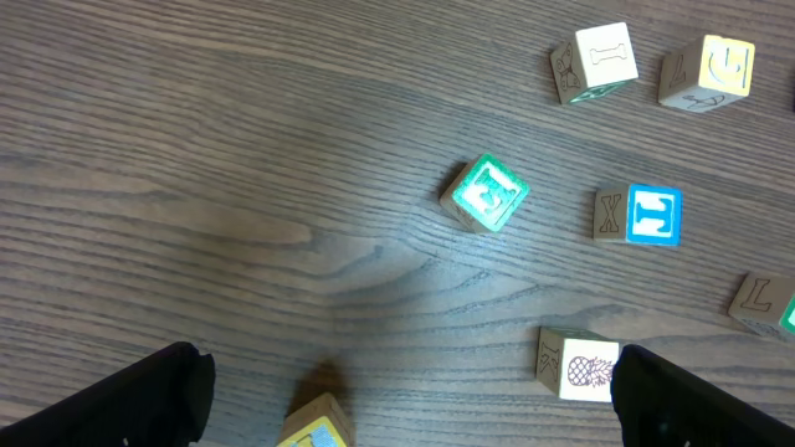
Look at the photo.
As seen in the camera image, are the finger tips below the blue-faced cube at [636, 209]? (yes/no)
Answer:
Yes.
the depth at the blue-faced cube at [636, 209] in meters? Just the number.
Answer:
0.209
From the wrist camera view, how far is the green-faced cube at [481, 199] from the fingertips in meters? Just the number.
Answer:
0.124
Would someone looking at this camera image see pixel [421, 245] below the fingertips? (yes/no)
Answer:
No.
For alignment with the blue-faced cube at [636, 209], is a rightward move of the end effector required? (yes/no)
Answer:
Yes.
